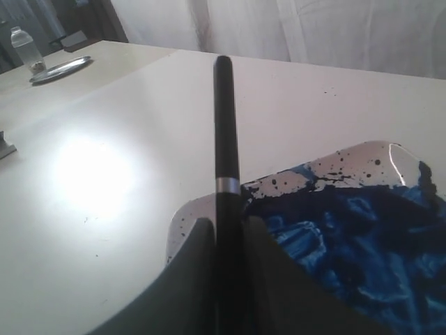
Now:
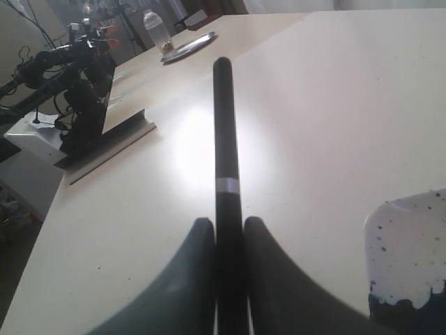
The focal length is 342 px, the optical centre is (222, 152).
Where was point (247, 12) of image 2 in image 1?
[127, 40]
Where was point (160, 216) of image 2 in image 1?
[13, 233]
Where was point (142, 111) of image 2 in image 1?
[2, 133]
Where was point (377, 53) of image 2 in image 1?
hidden
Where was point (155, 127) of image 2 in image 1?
[15, 150]
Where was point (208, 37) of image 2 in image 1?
[82, 61]
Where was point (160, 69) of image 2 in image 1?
[28, 89]
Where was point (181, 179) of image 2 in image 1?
[38, 198]
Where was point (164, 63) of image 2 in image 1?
[32, 84]
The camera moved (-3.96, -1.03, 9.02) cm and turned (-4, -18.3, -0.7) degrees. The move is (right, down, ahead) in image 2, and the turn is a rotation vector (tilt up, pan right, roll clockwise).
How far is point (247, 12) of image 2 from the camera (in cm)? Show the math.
Match in image 1: (127, 40)
Lens distortion: small
Corrected for the turn = (127, 40) rotated by (4, 18.3, 0.7) degrees = (239, 17)
Parallax in x = 239 - 247 = -8 px, too small to triangulate
Estimated depth ≈ 211.2 cm
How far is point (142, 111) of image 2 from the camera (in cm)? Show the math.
Match in image 1: (2, 133)
Lens distortion: small
Corrected for the turn = (2, 133) rotated by (4, 18.3, 0.7) degrees = (133, 111)
Parallax in x = 133 - 142 = -9 px, too small to triangulate
Estimated depth ≈ 76.7 cm
